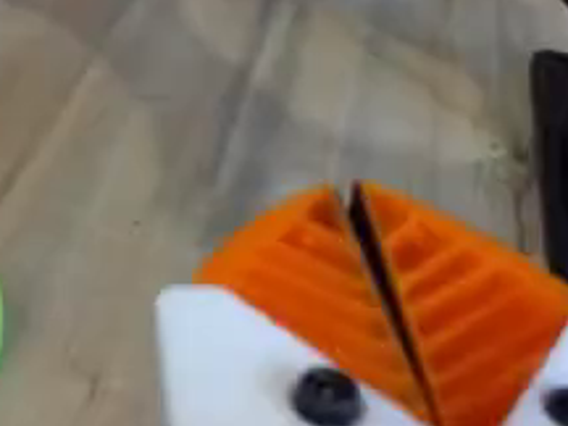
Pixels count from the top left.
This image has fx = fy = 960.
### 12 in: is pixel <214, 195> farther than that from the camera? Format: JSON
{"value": true}

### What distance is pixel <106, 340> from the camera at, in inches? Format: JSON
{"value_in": 15}

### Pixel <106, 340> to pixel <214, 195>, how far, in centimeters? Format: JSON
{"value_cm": 11}

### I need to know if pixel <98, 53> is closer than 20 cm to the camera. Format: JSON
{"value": false}

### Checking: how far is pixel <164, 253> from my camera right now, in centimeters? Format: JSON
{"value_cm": 42}

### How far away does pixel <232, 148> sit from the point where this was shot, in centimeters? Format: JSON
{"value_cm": 49}

